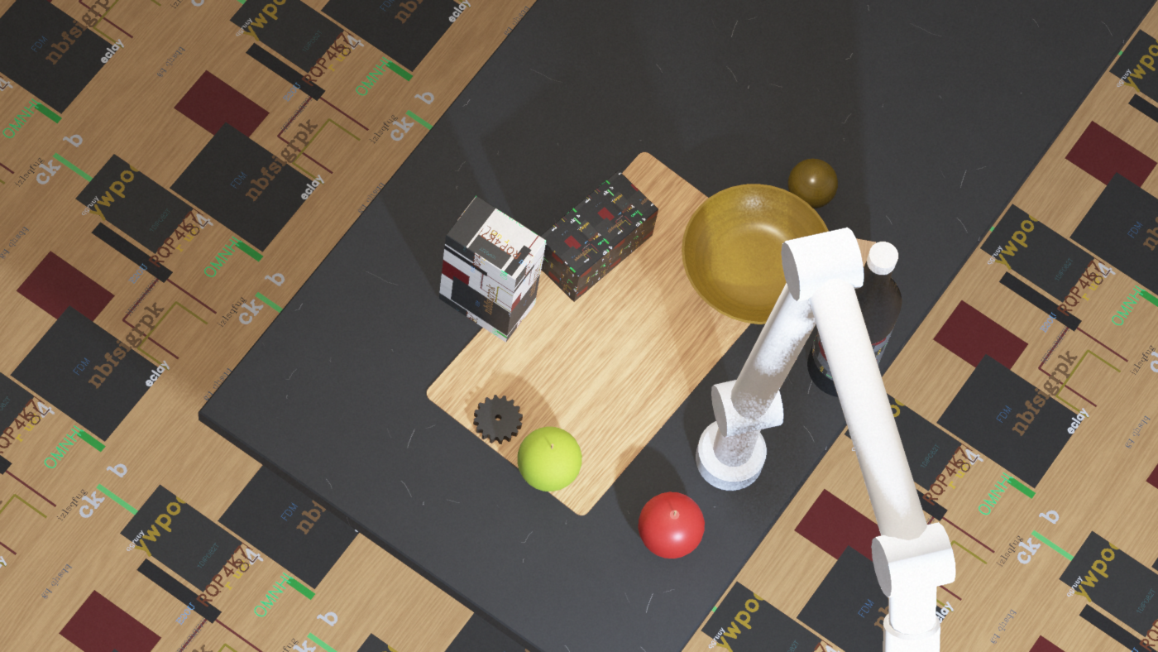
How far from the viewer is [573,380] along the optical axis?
393.1 cm

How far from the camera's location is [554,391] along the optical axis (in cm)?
392.4

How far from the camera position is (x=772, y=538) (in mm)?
4546

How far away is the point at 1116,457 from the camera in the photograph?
462.8 cm

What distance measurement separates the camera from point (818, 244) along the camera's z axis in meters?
3.30

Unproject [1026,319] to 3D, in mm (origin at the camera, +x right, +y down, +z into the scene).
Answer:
(591, -8, 4696)

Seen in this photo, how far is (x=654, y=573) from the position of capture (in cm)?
385.2

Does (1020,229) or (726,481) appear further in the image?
(1020,229)

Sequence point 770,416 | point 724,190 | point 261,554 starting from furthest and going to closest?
point 261,554 > point 724,190 > point 770,416

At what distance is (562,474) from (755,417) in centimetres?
23.4

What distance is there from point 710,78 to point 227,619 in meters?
0.95

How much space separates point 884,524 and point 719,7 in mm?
1022

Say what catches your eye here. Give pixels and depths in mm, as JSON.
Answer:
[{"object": "ball", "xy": [813, 182], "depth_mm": 3993}, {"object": "bowl", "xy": [744, 247], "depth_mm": 4007}]

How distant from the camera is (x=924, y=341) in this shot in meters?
4.67

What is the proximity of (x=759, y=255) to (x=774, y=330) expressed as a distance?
53.7 centimetres

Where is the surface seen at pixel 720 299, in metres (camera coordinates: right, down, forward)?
(0.158, -0.029, 3.969)

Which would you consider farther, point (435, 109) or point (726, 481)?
point (435, 109)

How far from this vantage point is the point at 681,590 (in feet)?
12.62
